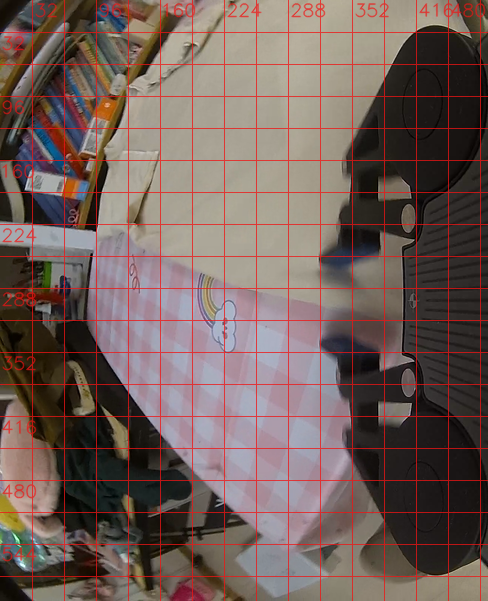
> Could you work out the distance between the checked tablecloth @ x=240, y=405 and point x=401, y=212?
0.189 m.
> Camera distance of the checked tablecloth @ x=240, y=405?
0.211 m.
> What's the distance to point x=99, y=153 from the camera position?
0.461 m.
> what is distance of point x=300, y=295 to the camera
0.178 m.
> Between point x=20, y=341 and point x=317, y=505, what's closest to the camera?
Point x=317, y=505.
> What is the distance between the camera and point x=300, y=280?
0.178 m.
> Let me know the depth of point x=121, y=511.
0.379 m.
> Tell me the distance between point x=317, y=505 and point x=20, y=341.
0.505 m.
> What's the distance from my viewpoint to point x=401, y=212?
0.063 m.
